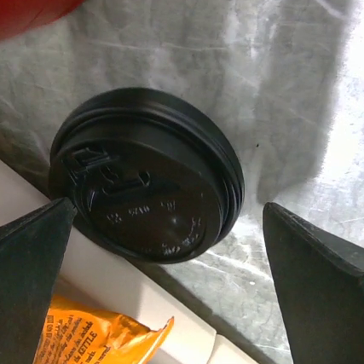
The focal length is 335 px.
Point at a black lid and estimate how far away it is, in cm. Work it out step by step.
Pixel: (147, 187)
Endpoints: (60, 126), (233, 225)
Size in the image = sqrt((233 - 60)**2 + (225 - 126)**2) = 199 px
Actual size ~ 8.4 cm
Depth = focal length * actual size / size in the image = 335 * 8.4 / 199 = 14.1 cm
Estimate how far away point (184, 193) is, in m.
0.132
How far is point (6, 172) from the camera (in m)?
0.153
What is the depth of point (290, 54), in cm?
11.6
